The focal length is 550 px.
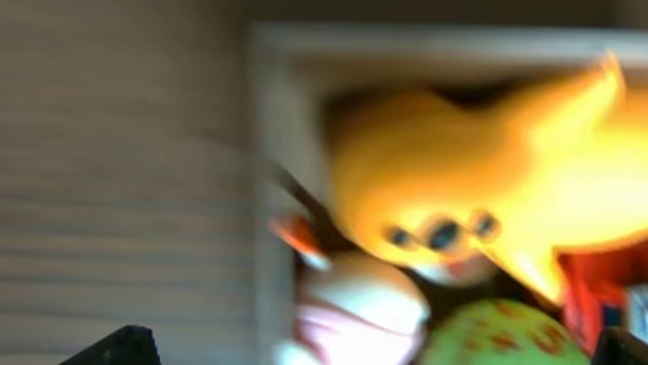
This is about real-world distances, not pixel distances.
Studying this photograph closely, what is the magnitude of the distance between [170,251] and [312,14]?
0.394 ft

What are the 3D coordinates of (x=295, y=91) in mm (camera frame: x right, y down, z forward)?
(-12, -40, 238)

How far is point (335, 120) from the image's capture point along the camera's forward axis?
0.727 ft

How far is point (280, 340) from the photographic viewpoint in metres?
0.199

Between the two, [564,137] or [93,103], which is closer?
[564,137]

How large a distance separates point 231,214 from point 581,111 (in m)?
0.146

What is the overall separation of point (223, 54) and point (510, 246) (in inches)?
5.63

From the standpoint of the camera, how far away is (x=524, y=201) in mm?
180

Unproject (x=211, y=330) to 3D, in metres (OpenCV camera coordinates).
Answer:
(-0.048, 0.063, 0.239)

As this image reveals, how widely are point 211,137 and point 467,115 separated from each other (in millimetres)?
110

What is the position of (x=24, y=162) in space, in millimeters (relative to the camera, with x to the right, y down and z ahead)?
(-120, -8, 228)

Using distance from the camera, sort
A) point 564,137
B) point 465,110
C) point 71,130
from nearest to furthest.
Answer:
point 564,137 < point 465,110 < point 71,130

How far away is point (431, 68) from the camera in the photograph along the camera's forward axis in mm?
178

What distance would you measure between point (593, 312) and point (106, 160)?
207mm

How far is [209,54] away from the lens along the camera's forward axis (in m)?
0.238

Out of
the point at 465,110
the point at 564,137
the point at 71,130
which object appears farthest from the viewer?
the point at 71,130

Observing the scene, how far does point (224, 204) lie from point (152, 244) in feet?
0.111

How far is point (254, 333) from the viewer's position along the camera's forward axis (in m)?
0.242

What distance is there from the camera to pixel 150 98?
0.769 ft

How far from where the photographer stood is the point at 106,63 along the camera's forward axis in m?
0.232

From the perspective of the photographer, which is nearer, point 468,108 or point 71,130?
point 468,108

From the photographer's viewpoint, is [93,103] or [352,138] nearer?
[352,138]

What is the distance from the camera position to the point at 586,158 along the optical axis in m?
0.178
